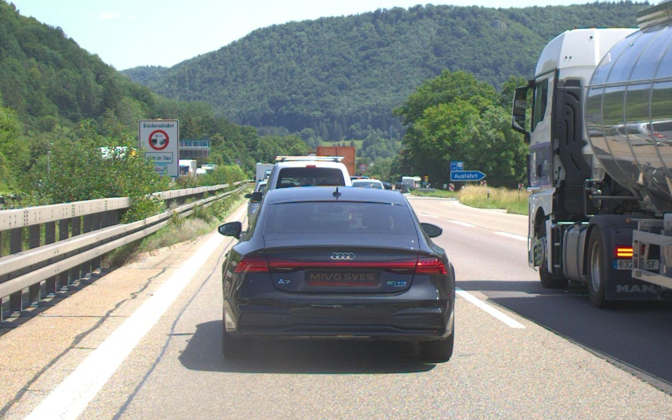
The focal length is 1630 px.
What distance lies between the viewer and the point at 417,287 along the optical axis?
1215 centimetres

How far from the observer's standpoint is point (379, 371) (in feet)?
41.1

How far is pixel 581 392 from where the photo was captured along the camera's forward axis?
459 inches

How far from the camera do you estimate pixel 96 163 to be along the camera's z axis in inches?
1132

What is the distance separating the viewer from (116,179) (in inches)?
1108

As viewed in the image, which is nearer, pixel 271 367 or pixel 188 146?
pixel 271 367

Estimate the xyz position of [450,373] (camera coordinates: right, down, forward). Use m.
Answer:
(0.89, 1.26, 12.78)

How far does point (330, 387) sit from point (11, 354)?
3255 millimetres

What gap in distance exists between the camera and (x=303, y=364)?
13.1 metres

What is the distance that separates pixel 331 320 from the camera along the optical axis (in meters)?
12.0

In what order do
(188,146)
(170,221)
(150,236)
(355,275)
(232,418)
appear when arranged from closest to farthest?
(232,418) → (355,275) → (150,236) → (170,221) → (188,146)

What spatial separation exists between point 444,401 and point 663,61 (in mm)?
7899

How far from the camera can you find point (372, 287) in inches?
476

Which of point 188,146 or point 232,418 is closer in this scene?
point 232,418

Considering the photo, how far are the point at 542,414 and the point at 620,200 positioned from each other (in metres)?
9.16

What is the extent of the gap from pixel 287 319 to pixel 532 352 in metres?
3.15

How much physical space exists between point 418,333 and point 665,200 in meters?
8.05

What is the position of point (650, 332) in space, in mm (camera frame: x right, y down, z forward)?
(3221, 1250, 16818)

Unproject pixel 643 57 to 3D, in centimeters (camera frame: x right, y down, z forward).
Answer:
(356, -176, 1900)

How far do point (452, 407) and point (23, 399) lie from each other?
9.37ft

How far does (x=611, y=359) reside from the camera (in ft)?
45.0

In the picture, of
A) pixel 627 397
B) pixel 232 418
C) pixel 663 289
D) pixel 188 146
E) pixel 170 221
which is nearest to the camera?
pixel 232 418

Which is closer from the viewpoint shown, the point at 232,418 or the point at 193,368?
the point at 232,418
